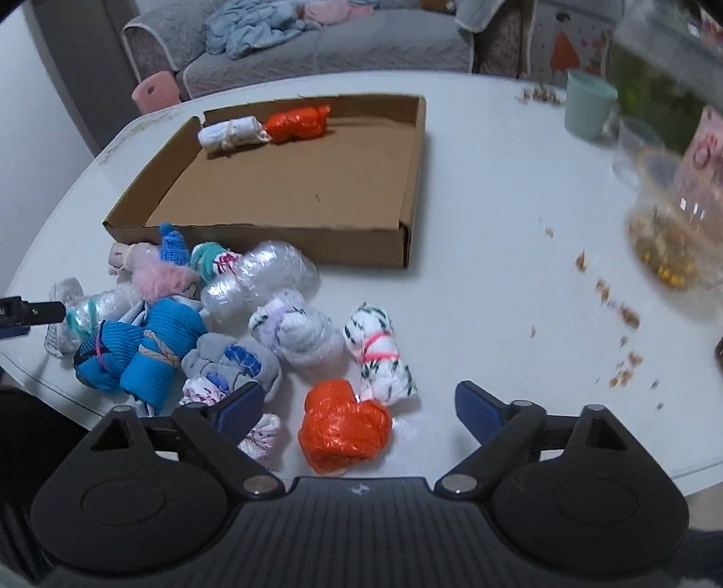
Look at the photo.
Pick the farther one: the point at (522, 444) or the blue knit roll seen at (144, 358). The blue knit roll seen at (144, 358)
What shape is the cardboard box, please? Rectangular and shallow, with an open top
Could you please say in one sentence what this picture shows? A robot gripper is held over a white table with an open cardboard box and a group of wrapped bundles in various colours.
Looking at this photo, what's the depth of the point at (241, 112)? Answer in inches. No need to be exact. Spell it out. Fourteen inches
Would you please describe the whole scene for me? A white table holds a shallow cardboard box with two wrapped bundles inside and a pile of colourful wrapped bundles in front of it. Dry brown bits are scattered on the right side of the table, near some cups and a clear container. Behind the table is a grey sofa with some fabric lying on it, and dark gripper fingers reach in from the bottom.
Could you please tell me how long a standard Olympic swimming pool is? 50 metres
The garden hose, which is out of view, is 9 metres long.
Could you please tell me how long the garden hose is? The garden hose is 9 metres long.
